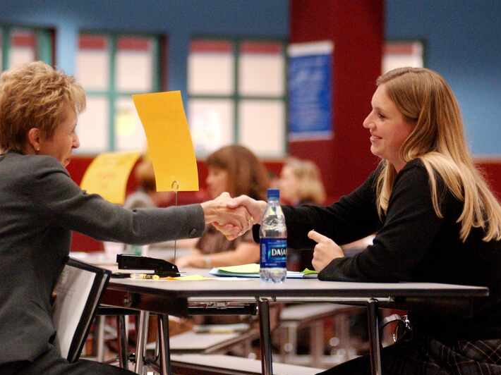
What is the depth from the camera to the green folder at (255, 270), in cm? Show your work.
Opposite edges: (210, 270), (316, 272)
True size parallel to the image plane ≈ 28.0 cm
Apparent size = √((316 − 210)² + (272 − 270)²) = 106 px
Focal length ≈ 1780 px
Depth = focal length × true size ÷ apparent size = 1780 × 28.0 ÷ 106 = 470.2 cm
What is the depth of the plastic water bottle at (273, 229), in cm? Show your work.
Opposite edges: (273, 188), (273, 282)
True size parallel to the image plane ≈ 21.7 cm
Apparent size = 282 − 188 = 94 px
Depth = focal length × true size ÷ apparent size = 1780 × 21.7 ÷ 94 = 410.9 cm
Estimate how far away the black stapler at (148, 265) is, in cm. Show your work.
Opposite edges: (116, 259), (179, 271)
True size parallel to the image plane ≈ 16.0 cm
Apparent size = √((179 − 116)² + (271 − 259)²) = 64 px
Depth = focal length × true size ÷ apparent size = 1780 × 16.0 ÷ 64 = 445.0 cm
